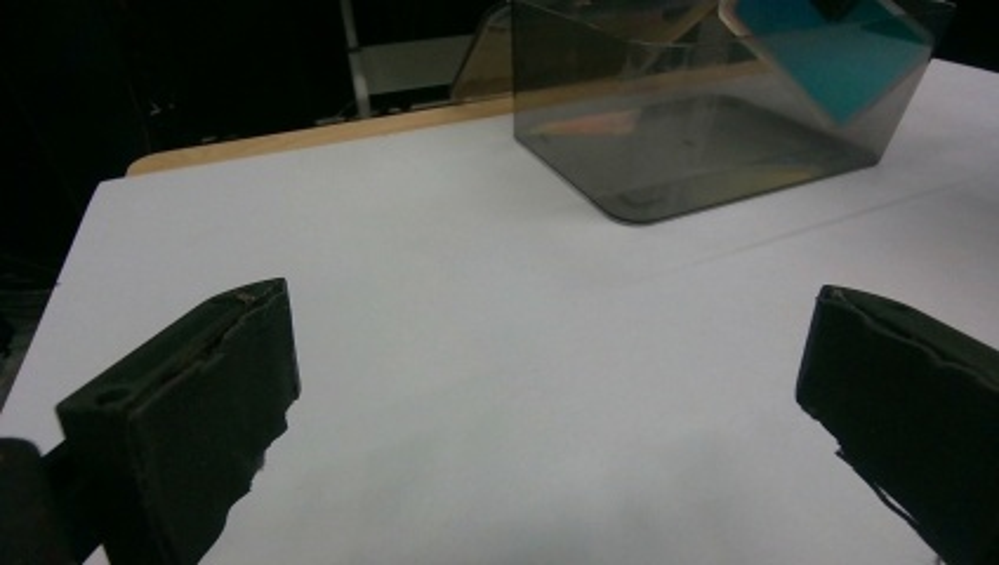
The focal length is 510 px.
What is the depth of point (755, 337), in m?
0.224
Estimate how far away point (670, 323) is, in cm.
23.2
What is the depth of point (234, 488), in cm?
7.1
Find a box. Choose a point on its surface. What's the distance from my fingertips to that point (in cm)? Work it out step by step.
Where the fingertips would meet: pixel (543, 317), depth: about 11.4 cm
Box: pixel (696, 102), depth: about 25.8 cm
Forward = object depth - fingertip depth = 25.8 - 11.4 = 14.4 cm
Right of the fingertips: about 9.0 cm
Down from the fingertips: about -9.9 cm
Distance = sqrt(forward^2 + right^2 + down^2) = sqrt(14.4^2 + 9.0^2 + (-9.9)^2) = 19.7 cm
